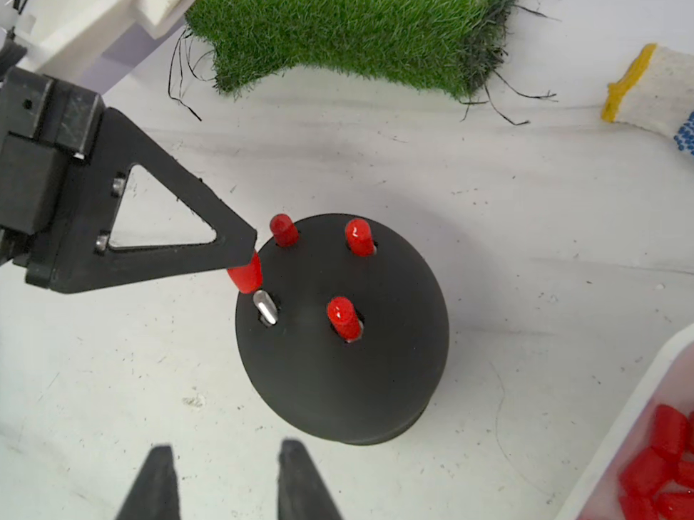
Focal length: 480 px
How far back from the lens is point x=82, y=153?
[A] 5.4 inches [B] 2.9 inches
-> A
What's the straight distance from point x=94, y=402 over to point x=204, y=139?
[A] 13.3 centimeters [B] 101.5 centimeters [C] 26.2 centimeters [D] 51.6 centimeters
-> C
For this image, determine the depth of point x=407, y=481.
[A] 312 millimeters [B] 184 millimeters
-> A
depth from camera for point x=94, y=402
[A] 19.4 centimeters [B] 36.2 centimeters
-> B
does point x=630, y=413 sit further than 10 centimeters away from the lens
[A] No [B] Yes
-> B
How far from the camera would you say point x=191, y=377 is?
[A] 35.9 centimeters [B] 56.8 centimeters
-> A
